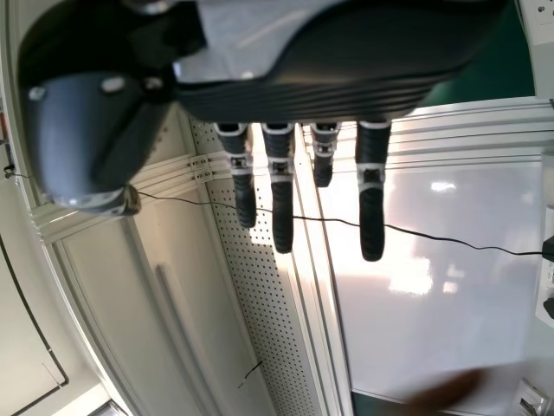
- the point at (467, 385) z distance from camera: 27.2 in
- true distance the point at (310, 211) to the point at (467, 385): 23.7 in
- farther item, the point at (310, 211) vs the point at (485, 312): the point at (310, 211)
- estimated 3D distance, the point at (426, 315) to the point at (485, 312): 5.4 in
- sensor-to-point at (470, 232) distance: 23.3 in
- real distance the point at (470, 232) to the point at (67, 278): 33.2 in
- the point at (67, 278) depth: 23.5 in
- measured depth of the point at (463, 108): 20.6 in
